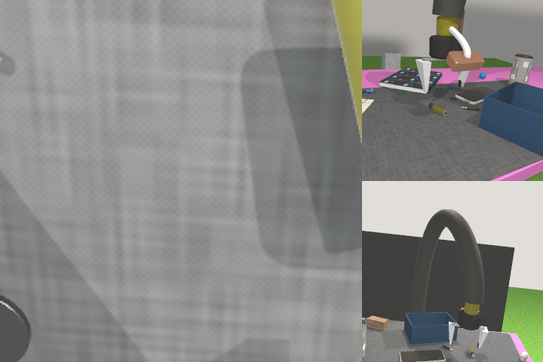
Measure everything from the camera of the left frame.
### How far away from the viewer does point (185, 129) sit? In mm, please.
~137 millimeters

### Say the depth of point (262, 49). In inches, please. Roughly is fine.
~5 inches

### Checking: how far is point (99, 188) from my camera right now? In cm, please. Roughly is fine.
~15 centimeters

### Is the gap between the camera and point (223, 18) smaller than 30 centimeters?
Yep

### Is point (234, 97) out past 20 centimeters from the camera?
Nope

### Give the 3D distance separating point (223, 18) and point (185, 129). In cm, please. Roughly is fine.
~2 centimeters

